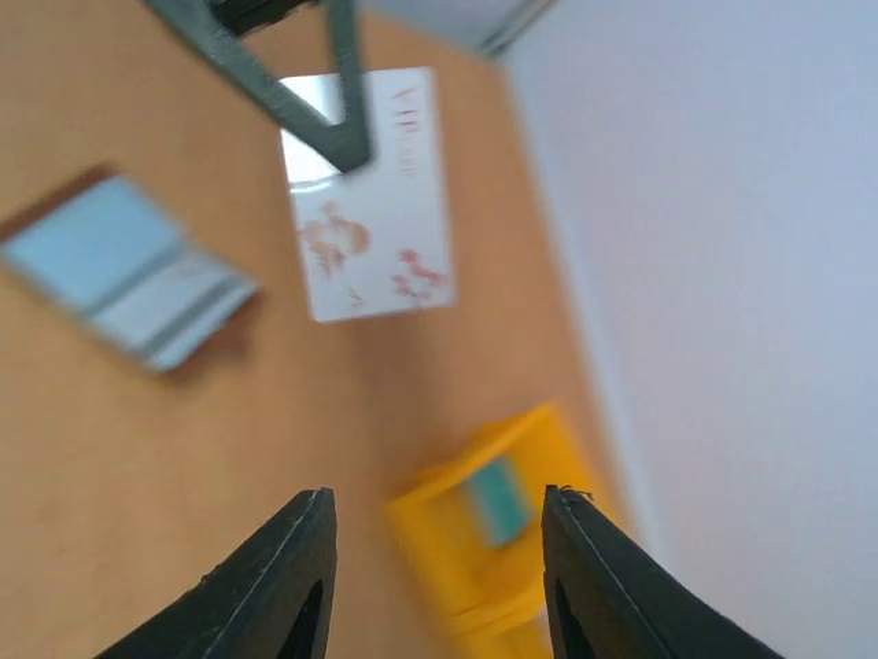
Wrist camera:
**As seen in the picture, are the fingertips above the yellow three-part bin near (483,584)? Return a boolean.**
True.

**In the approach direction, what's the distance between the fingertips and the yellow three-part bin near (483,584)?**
252 mm.

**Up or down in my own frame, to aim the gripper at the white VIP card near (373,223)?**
Up.

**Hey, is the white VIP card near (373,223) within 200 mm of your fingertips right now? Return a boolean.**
True

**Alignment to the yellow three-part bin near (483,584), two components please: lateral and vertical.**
Right 39 mm, then down 334 mm.

